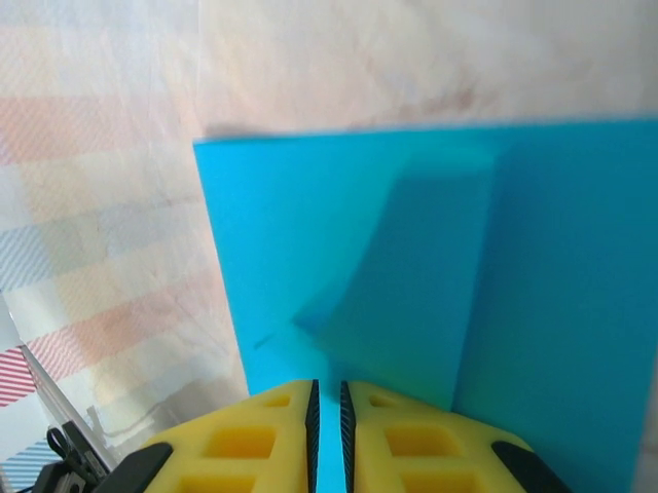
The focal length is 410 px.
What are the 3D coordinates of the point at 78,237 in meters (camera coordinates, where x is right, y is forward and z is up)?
(-0.125, 0.204, 0.005)

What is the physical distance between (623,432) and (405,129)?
5.2 cm

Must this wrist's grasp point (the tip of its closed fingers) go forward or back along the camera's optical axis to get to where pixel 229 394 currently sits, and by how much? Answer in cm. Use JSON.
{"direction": "forward", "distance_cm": 4.7}

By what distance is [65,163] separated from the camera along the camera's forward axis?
18.1 cm

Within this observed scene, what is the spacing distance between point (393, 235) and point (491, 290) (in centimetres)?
1.8

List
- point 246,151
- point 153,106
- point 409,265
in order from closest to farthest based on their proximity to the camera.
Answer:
point 409,265 < point 246,151 < point 153,106

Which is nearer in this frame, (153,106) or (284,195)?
(284,195)

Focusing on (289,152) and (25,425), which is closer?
(289,152)

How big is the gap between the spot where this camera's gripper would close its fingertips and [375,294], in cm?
3.3

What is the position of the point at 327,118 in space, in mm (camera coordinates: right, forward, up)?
(1, 73, 23)

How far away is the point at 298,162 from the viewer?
0.256 ft

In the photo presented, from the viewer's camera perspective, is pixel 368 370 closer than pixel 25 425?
Yes

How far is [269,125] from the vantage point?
83mm

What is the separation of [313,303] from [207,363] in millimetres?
73

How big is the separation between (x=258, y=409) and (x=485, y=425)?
40mm

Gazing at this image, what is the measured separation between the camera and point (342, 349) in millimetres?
88

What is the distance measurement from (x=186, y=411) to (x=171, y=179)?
111 mm

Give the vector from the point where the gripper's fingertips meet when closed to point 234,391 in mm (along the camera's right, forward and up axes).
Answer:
(-32, 44, -14)

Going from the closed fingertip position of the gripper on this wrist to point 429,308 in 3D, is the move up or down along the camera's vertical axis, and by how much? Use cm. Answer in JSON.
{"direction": "up", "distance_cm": 2.5}

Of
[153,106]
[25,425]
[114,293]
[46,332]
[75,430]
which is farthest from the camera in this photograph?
[25,425]

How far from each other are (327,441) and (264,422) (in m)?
0.043

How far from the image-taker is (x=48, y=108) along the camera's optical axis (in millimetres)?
172

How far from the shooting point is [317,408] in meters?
0.090

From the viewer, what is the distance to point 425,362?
73 millimetres

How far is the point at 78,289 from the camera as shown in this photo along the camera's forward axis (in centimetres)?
23.9

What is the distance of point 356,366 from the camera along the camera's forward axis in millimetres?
87

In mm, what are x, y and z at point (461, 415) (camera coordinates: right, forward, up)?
(24, 70, -29)
